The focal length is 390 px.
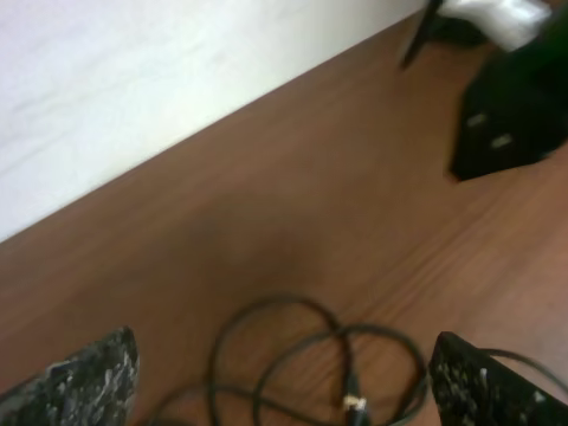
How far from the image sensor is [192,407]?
1.167 feet

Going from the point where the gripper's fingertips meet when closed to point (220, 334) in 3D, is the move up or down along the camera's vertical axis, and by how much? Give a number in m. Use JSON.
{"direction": "down", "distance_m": 0.094}

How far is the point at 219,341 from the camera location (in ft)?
1.310

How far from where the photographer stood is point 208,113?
642mm

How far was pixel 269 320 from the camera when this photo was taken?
410 millimetres

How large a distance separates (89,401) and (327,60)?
804 millimetres

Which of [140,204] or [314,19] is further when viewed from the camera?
[314,19]

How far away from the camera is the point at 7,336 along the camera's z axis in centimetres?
43.1

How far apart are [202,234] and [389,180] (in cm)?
27.0

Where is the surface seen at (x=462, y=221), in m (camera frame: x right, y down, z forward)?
(0.224, 0.011, 0.476)

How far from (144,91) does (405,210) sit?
39.6 cm

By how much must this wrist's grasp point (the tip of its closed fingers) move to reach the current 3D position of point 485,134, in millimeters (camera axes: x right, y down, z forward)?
(123, -82, 137)

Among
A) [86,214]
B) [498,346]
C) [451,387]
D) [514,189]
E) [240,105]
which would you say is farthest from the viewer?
[240,105]

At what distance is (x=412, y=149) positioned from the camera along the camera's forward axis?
1.920 feet

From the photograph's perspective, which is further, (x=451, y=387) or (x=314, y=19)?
(x=314, y=19)

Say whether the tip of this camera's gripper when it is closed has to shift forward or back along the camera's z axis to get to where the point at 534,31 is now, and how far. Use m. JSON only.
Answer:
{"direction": "forward", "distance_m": 0.109}

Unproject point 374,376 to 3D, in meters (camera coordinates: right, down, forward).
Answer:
(0.085, 0.154, 0.357)

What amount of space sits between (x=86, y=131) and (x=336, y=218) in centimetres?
35.2

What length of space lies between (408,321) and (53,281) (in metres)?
0.424

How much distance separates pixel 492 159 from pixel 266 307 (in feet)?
0.901

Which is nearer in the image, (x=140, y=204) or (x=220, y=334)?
(x=220, y=334)

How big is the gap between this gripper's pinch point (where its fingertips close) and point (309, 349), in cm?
30.6

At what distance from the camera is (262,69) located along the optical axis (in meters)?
0.678

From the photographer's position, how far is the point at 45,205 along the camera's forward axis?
0.523 m

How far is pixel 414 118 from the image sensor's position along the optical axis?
64.3 centimetres

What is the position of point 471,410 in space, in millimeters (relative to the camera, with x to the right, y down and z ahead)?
(39, 40, 77)

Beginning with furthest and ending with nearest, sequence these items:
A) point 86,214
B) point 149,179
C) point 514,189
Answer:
1. point 149,179
2. point 86,214
3. point 514,189
